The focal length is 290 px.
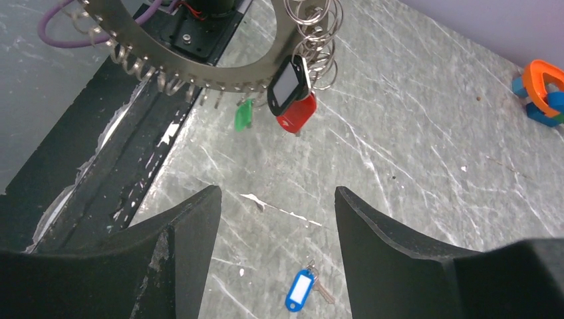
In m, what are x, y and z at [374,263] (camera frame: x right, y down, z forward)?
(0.025, 0.030, 0.083)

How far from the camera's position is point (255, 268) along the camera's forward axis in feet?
1.094

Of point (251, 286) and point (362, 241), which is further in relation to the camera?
point (251, 286)

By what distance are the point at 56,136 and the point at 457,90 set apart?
2.090ft

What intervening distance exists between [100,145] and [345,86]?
0.356 m

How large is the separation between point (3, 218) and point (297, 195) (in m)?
0.307

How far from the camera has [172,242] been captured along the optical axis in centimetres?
8.9

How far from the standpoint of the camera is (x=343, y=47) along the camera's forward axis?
0.502 m

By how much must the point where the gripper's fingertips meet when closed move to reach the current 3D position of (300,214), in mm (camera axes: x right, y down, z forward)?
(23, 54, 224)

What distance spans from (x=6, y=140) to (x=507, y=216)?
69.5 cm

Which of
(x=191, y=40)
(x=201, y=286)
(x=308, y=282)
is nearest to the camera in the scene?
(x=201, y=286)

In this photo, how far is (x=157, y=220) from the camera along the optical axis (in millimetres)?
98

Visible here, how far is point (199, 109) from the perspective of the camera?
1.254 feet

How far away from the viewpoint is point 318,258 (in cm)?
36.0

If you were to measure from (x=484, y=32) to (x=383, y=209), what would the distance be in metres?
0.521

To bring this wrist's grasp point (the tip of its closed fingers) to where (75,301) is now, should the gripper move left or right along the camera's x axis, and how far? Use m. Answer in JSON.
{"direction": "left", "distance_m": 0.034}

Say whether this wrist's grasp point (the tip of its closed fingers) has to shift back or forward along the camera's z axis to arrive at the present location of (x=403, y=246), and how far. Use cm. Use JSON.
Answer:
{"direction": "back", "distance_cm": 7.6}

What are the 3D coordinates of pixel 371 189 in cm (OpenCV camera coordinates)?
(12.2, 4.5, 41.8)

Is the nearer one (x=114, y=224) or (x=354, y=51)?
(x=114, y=224)

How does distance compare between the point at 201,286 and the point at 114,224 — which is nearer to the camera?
the point at 201,286

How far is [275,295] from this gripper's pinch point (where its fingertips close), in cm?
22.8

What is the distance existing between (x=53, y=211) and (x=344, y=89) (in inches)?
16.21

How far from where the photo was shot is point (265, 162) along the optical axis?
1.257 ft

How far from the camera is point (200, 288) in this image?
0.118m

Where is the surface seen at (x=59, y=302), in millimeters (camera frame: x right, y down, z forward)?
(-40, 25, 50)

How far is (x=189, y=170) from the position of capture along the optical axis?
0.351 m

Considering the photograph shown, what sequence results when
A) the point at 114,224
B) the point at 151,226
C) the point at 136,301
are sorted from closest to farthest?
the point at 136,301
the point at 151,226
the point at 114,224
